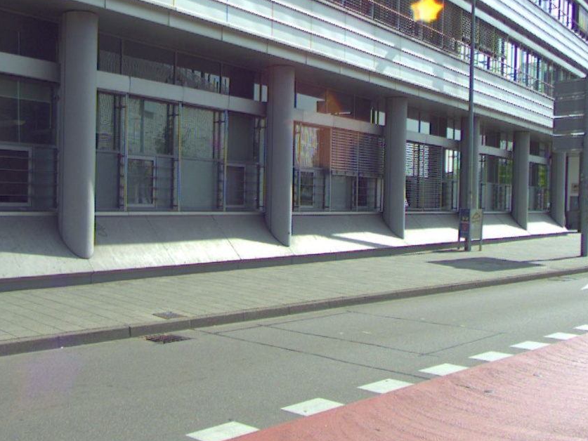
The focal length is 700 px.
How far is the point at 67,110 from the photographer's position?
35.5 feet

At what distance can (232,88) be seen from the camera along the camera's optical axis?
1547 cm

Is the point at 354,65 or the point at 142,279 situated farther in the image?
the point at 354,65

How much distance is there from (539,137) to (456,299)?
2611 centimetres

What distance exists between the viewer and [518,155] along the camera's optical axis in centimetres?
3129

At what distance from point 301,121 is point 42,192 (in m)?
8.04

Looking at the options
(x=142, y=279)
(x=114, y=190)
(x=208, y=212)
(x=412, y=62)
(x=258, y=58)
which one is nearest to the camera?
(x=142, y=279)

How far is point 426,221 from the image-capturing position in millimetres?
23157

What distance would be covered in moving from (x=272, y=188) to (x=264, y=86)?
2.35 metres

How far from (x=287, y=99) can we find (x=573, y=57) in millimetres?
23550

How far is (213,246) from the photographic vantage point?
45.4ft

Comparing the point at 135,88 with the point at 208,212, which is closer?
the point at 135,88

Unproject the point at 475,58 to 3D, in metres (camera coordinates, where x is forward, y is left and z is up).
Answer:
(23.10, -5.39, 4.79)

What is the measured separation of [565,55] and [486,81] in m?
9.72

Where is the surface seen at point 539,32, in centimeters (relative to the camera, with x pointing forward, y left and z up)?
(2976, -924, 705)

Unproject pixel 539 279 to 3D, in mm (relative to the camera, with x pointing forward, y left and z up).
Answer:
(16741, -5161, -1218)

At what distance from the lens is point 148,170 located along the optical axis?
1359cm

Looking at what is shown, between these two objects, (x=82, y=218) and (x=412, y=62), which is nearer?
(x=82, y=218)

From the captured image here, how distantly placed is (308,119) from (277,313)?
8.57 m

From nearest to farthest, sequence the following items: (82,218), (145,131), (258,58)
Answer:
(82,218) → (145,131) → (258,58)

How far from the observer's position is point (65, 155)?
427 inches

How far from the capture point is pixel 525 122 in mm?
29243

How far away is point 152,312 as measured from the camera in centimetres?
881
